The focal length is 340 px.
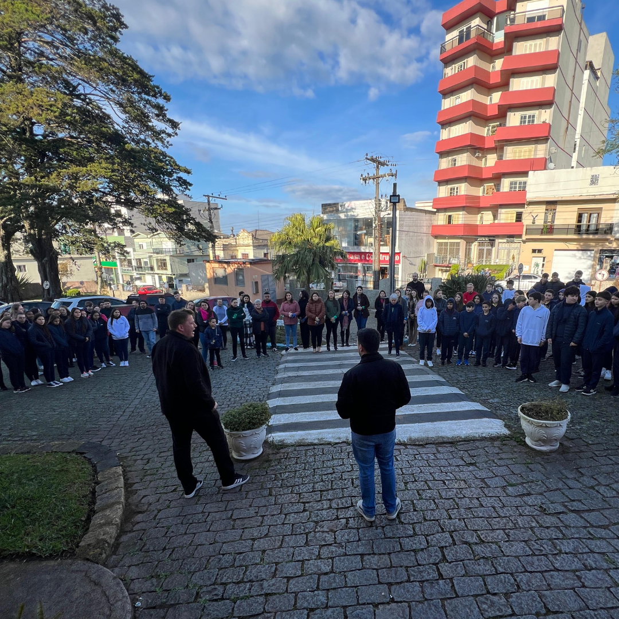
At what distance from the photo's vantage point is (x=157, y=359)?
3.60 meters

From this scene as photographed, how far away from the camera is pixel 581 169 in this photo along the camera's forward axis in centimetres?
2795

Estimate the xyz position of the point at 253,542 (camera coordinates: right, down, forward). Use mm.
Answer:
(-523, 2180, 3154)

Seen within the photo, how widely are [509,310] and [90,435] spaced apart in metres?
9.06

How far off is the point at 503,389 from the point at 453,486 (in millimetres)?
3798

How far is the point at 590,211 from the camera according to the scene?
2825 cm

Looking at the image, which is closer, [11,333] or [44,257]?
[11,333]

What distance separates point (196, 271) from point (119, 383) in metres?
34.3

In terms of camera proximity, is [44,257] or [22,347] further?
[44,257]

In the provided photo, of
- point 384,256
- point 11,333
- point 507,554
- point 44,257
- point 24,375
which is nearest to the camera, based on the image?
point 507,554

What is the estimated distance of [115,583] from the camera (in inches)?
110

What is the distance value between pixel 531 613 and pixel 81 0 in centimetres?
2364

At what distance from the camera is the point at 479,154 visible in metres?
38.2

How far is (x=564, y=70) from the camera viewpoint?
34688 mm

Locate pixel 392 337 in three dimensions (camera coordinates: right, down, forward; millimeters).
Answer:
(2478, 849, 10086)

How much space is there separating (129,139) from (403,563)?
20187 millimetres

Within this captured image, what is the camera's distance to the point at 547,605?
2.47m

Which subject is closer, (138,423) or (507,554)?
(507,554)

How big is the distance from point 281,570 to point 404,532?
1.19 m

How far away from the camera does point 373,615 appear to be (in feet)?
8.02

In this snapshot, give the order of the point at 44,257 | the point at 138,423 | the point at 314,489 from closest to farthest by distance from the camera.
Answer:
the point at 314,489 → the point at 138,423 → the point at 44,257

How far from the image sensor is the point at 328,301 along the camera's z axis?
10141 millimetres

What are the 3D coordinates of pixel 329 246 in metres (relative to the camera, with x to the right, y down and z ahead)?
(1.39, -4.32, 22.98)
